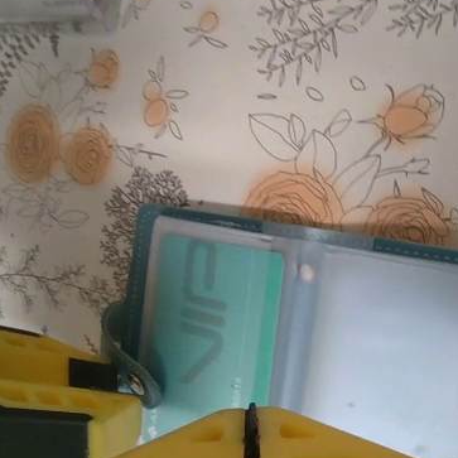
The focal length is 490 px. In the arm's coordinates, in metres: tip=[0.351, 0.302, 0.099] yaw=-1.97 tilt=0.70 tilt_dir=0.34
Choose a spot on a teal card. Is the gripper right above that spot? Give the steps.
Teal card: at (217, 290)
Going straight down, the gripper lands at: (363, 363)
Offset right in the picture ≈ -0.052 m
Offset up in the picture ≈ 0.024 m
Picture right, in the arm's axes = (cos(yaw), sin(yaw)) = (cos(-1.97), sin(-1.97)) = (-0.389, -0.921)
Picture up, in the arm's axes = (-sin(yaw), cos(yaw)) = (0.921, -0.389)
Move = offset right * picture right + offset up * picture up = -0.052 * (-0.389, -0.921) + 0.024 * (0.921, -0.389) = (0.042, 0.039) m
Target = tip + move = (0.351, 0.302) + (0.042, 0.039) = (0.393, 0.341) m
Distance to move = sqrt(0.042^2 + 0.039^2) = 0.057 m
Lined up (within 0.02 m)? 0.057 >= 0.02, so no
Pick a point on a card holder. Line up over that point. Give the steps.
Card holder: at (427, 351)
Going straight down, the gripper lands at: (363, 363)
Offset right in the picture ≈ 0.020 m
Offset up in the picture ≈ 0.005 m
Picture right, in the arm's axes = (cos(yaw), sin(yaw)) = (cos(-1.97), sin(-1.97)) = (-0.389, -0.921)
Picture up, in the arm's axes = (-sin(yaw), cos(yaw)) = (0.921, -0.389)
Move = offset right * picture right + offset up * picture up = 0.020 * (-0.389, -0.921) + 0.005 * (0.921, -0.389) = (-0.003, -0.020) m
Target = tip + move = (0.351, 0.302) + (-0.003, -0.020) = (0.348, 0.282) m
Distance to move = sqrt((-0.003)^2 + (-0.020)^2) = 0.02022 m
Lined up before moving (within 0.02 m)? 0.02022 >= 0.02, so no
